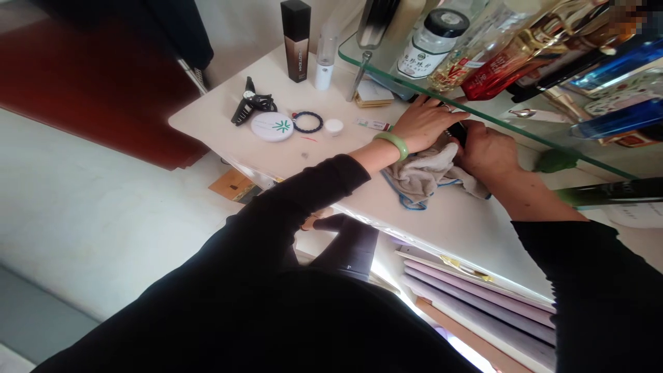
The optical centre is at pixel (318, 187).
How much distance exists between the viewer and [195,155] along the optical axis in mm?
1003

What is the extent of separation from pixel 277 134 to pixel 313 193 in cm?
16.2

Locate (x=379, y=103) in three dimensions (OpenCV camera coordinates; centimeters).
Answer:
(12.7, -23.3, 33.4)

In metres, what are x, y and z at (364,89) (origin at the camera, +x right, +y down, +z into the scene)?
(0.097, -0.270, 0.331)

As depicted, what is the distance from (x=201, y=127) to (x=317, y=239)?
853 millimetres

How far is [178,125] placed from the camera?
0.296 metres

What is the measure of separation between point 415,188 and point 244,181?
2.383 ft

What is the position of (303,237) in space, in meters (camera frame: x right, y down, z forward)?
(-0.080, 0.372, 0.917)

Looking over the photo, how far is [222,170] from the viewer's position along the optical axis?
43.11 inches

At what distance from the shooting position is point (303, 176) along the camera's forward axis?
22.0 centimetres

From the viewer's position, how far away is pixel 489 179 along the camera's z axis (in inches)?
10.37

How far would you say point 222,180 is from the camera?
2.518ft

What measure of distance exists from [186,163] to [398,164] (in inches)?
44.68

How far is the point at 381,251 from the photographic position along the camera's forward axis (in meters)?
0.995

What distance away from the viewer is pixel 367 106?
1.112ft

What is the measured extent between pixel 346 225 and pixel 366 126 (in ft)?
1.401

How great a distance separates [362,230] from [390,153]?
0.397 m

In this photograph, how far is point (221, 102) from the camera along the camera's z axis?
31.1 centimetres
